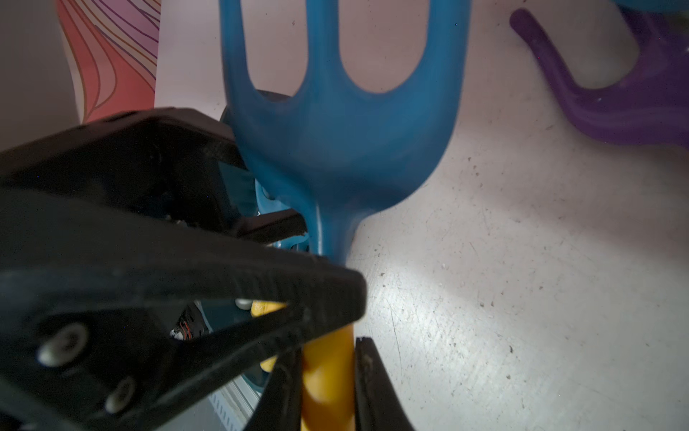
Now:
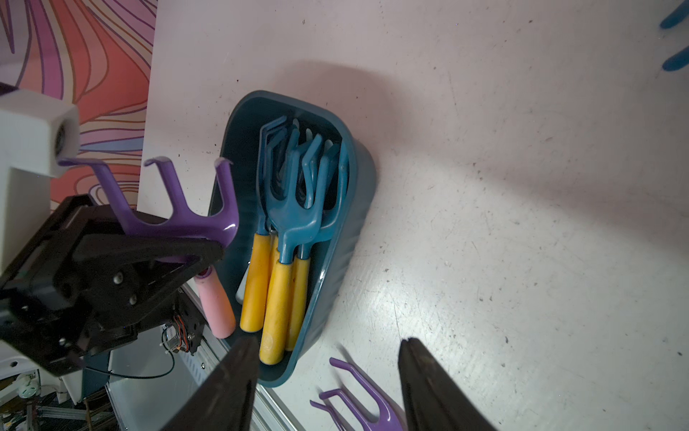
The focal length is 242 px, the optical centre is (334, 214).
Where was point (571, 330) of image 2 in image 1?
[582, 339]
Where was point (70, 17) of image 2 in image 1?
[78, 38]
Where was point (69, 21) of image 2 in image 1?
[77, 42]
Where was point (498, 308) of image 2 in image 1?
[499, 314]
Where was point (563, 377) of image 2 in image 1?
[575, 391]
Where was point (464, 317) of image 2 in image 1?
[463, 324]
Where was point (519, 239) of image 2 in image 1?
[519, 239]
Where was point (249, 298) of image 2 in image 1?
moved
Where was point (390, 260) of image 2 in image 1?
[384, 264]
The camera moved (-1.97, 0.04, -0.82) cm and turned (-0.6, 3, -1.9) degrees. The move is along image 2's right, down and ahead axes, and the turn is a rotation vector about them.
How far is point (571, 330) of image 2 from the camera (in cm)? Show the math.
Same point in image 1: (582, 339)
Lens distortion: small, but non-square pixels can throw off triangulation
Depth ≈ 15.6 cm
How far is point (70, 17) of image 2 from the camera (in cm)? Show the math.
Same point in image 1: (78, 38)
Lens distortion: small, but non-square pixels can throw off triangulation
Depth ≈ 43.1 cm
